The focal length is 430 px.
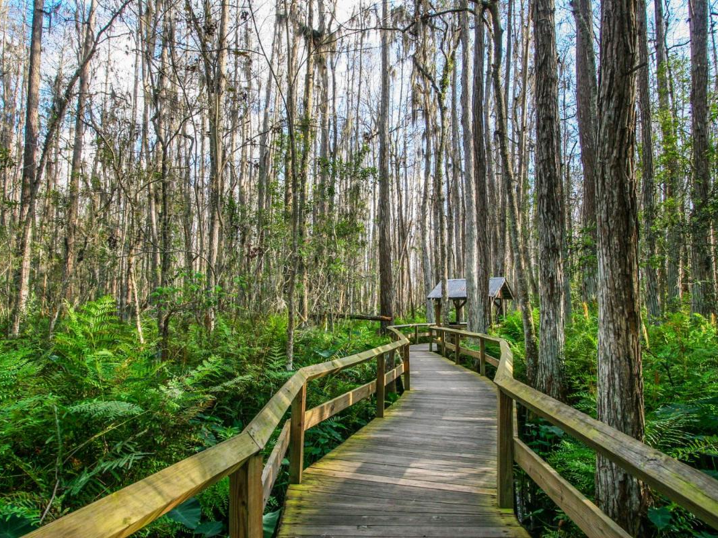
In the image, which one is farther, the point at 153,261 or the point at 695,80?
the point at 153,261

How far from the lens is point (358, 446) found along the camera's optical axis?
506 cm

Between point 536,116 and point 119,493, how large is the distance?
8145 mm

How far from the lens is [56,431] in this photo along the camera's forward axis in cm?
333

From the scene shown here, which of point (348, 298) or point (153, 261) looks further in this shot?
point (348, 298)

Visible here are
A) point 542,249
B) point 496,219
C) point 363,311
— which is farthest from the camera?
point 363,311

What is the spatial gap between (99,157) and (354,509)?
12.7m

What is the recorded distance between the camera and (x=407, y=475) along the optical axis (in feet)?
13.8

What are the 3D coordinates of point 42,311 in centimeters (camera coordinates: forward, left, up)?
(1193, 893, -120)

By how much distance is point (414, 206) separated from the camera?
43497 mm

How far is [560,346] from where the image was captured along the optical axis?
24.8 feet

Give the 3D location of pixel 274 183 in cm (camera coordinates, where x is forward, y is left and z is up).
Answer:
(1406, 278, 280)

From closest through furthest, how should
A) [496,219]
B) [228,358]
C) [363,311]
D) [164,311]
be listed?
[228,358] → [164,311] → [496,219] → [363,311]

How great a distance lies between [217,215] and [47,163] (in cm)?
381

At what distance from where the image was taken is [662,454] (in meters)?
1.74

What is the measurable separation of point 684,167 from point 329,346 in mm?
9294

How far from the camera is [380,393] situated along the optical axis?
6398 millimetres

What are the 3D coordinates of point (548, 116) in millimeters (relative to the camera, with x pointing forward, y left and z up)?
(7447, -3254, 2620)

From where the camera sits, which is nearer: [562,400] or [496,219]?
[562,400]

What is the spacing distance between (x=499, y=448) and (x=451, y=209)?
2042cm

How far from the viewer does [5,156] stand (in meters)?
10.2

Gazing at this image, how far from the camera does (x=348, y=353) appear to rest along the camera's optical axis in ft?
28.7

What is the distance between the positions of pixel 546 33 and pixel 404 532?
8028 mm
